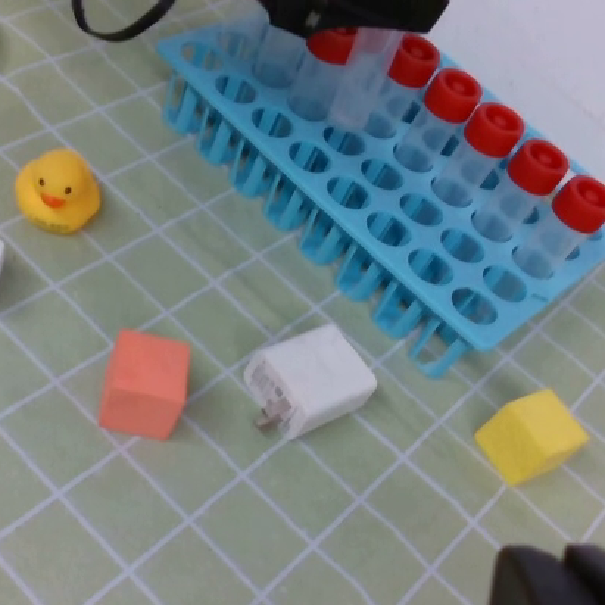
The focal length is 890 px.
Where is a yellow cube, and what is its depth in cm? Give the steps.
Location: (529, 434)
Edges: (493, 464), (567, 408)
Apparent size = √((567 - 493)² + (464 - 408)²) = 93 px
Actual size ≈ 5.1 cm
Depth = focal length × actual size / apparent size = 890 × 5.1 / 93 = 48.8 cm
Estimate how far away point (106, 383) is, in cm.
44.2
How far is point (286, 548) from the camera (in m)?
0.445
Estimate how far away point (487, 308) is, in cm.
52.2
